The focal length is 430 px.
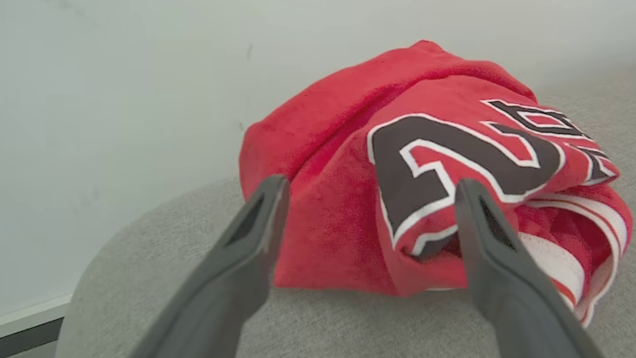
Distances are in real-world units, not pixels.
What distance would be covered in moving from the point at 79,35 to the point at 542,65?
1.965 ft

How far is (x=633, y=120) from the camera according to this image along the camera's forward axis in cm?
25.9

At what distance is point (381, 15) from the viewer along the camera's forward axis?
1.633 feet

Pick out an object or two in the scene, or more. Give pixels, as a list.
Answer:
- red jersey (335, 152)

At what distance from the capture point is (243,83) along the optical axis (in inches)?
19.79

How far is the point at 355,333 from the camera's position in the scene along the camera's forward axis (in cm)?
18.5

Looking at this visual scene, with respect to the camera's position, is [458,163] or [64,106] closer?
[458,163]

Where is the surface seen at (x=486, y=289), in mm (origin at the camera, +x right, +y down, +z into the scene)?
(33, 22, 80)

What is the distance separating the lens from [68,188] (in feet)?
1.706

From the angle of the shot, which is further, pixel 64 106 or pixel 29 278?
pixel 29 278

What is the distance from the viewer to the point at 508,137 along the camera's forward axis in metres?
0.124

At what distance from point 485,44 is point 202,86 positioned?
14.82 inches

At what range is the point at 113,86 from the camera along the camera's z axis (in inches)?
18.47

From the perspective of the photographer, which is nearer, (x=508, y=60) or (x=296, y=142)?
(x=296, y=142)

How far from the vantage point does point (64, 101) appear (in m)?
0.466

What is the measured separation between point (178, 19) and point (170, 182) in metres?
0.199

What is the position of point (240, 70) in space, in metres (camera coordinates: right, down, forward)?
(-0.089, -0.125, 0.493)

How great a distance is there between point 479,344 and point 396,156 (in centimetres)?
9.4
